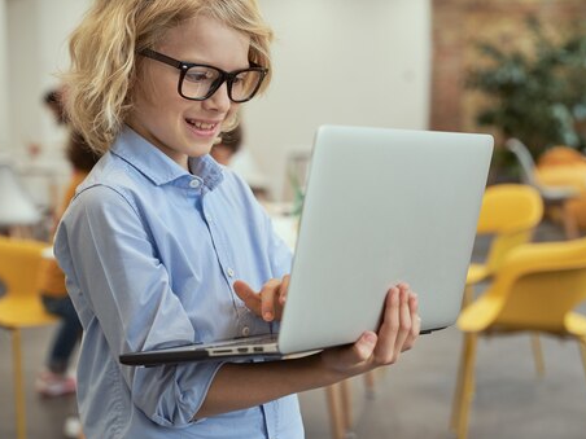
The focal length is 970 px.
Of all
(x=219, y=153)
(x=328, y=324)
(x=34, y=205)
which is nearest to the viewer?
(x=328, y=324)

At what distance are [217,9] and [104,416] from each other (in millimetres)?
553

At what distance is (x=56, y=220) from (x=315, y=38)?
6.46 m

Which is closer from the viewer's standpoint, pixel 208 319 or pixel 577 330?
pixel 208 319

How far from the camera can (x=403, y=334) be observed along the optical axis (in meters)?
1.18

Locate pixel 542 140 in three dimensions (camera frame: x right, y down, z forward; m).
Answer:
(2.67, -0.85, 10.31)

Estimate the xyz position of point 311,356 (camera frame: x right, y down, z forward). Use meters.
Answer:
(0.02, 0.17, 1.19)

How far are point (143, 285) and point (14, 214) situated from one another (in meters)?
5.96

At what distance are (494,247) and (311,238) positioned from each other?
3116 millimetres

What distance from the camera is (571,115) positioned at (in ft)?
33.9

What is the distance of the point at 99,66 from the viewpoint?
120 cm

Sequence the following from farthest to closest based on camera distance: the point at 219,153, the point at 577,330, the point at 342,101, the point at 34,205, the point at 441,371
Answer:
the point at 342,101
the point at 34,205
the point at 441,371
the point at 219,153
the point at 577,330

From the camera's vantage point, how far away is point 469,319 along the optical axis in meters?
3.45

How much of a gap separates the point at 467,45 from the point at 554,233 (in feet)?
10.3

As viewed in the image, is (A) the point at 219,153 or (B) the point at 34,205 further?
(B) the point at 34,205

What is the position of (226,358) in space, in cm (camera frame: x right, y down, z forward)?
(-7, 16, 109)

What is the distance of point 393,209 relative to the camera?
1.15 metres

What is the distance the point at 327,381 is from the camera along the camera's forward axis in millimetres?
1197

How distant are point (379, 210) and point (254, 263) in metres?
0.32

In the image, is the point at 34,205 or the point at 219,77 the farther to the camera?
the point at 34,205

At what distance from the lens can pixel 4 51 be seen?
9145 mm

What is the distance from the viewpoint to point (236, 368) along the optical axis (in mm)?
1199

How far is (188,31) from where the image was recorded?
1.23 metres
